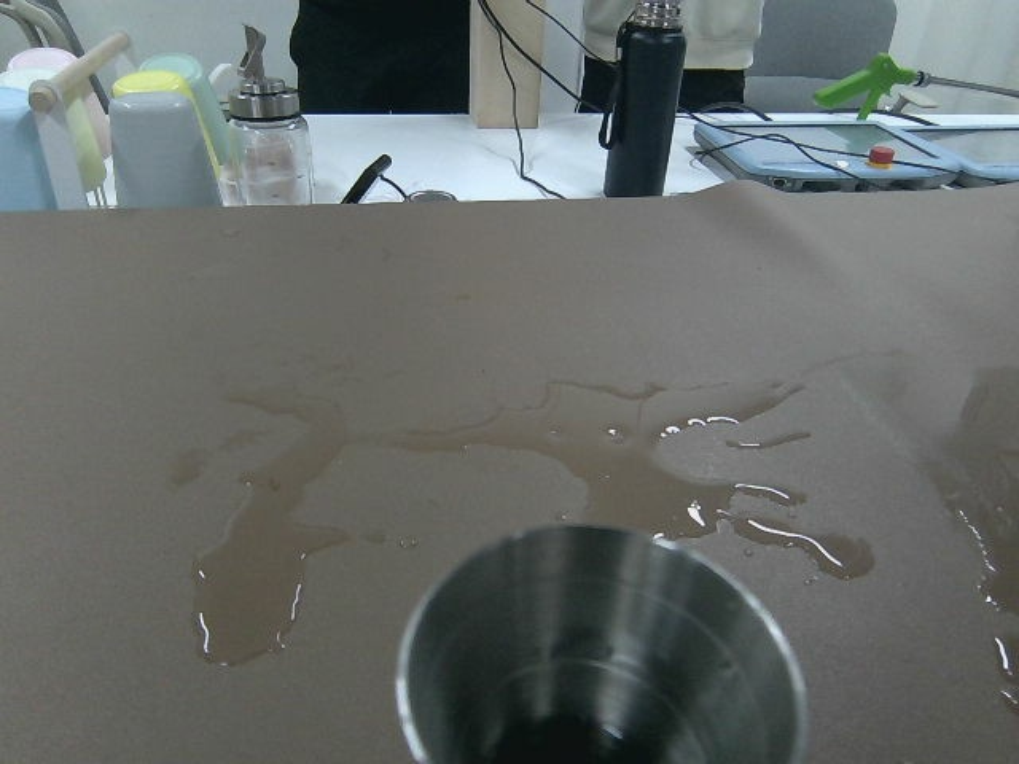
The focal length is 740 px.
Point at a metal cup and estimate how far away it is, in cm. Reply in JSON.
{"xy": [578, 643], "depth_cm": 11.5}
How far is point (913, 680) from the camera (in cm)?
22.4
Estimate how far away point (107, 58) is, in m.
0.606
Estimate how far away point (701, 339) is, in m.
0.392
